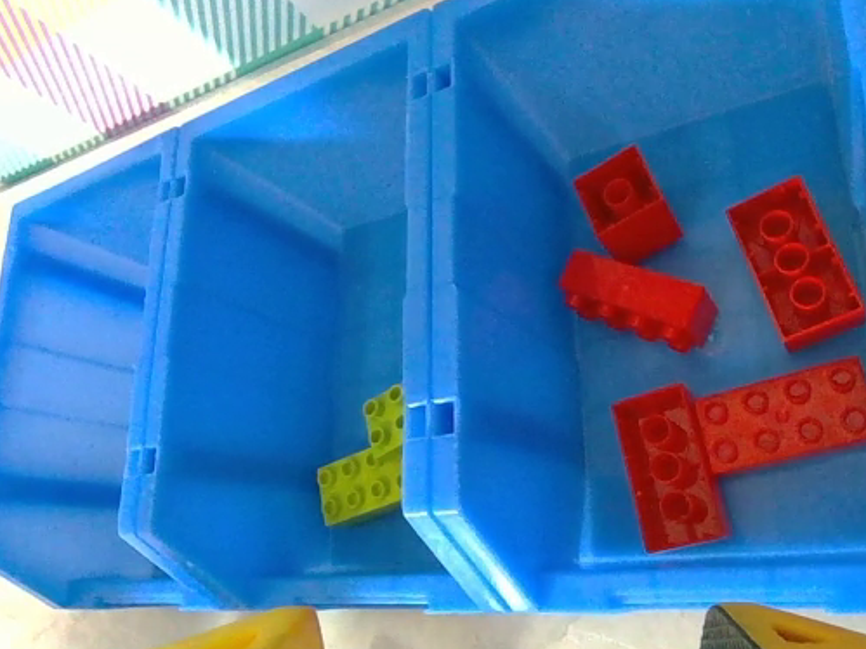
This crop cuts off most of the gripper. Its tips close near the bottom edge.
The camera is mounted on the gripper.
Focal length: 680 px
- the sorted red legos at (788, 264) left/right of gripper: Right.
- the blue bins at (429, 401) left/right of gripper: Left.
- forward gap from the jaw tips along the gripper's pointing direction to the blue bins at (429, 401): 13.8 centimetres.
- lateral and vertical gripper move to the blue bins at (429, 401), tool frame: 2.7 centimetres left, then 3.5 centimetres down.
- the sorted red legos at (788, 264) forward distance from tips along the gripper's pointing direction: 20.6 centimetres.
